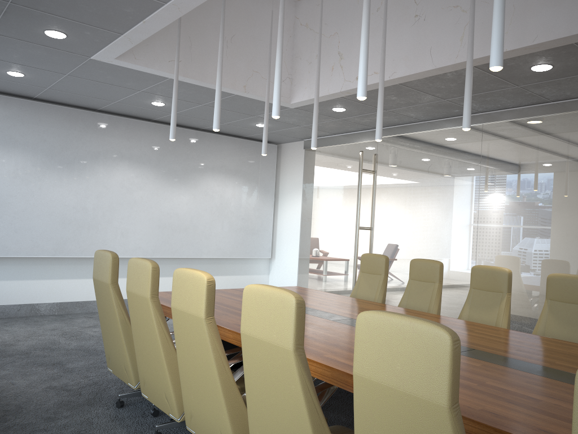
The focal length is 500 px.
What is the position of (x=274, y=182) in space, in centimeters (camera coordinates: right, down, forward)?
(-31, -76, 1095)

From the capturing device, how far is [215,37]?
21.5ft

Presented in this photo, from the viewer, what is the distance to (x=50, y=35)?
16.5ft

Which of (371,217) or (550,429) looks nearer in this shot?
(550,429)

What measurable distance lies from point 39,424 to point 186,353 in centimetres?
179

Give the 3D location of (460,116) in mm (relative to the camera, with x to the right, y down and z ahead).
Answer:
(2595, -1513, 7558)

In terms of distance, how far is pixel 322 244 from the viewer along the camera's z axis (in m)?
9.83

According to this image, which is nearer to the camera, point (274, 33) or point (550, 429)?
point (550, 429)

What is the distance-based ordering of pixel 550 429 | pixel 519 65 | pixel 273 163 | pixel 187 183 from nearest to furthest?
pixel 550 429 < pixel 519 65 < pixel 187 183 < pixel 273 163

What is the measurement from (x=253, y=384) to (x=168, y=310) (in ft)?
7.33

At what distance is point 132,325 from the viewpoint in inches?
153

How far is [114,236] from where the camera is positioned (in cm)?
877

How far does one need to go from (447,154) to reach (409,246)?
1.59 metres

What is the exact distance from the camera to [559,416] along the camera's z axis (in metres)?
2.33

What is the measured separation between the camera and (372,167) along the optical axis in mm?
8929

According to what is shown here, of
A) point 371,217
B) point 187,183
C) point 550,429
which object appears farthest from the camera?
point 187,183

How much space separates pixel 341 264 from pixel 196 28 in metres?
4.97

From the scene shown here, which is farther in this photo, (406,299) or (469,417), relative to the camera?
(406,299)

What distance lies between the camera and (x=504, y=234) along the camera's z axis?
274 inches

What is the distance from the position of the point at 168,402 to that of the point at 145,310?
0.68 meters

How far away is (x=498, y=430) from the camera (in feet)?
7.01

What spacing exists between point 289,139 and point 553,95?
213 inches

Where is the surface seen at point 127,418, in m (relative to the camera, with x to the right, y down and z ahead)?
(-1.37, 1.71, 4.24)
